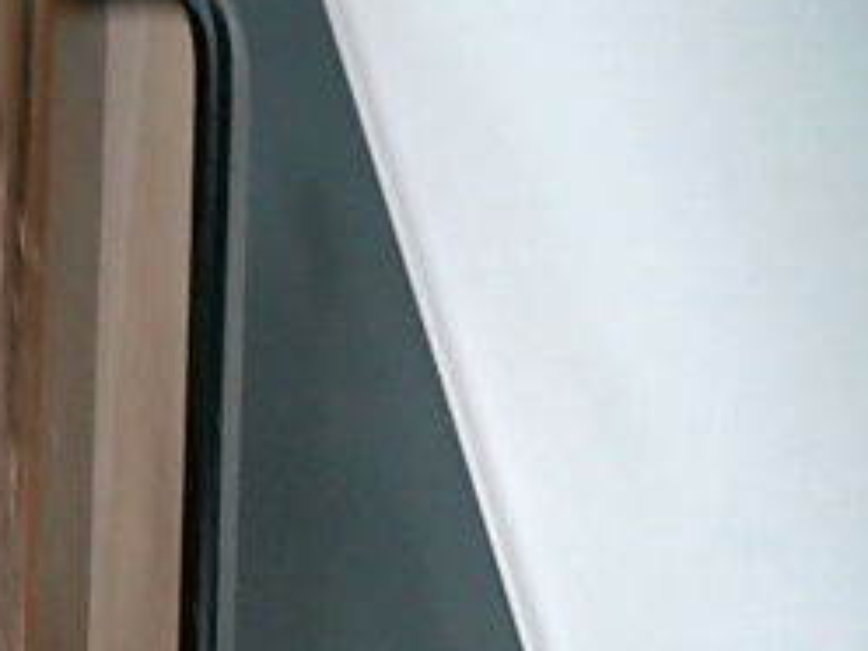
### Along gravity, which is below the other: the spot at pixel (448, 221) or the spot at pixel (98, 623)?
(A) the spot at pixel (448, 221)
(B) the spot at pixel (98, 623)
A

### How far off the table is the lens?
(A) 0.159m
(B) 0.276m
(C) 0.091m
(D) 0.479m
D

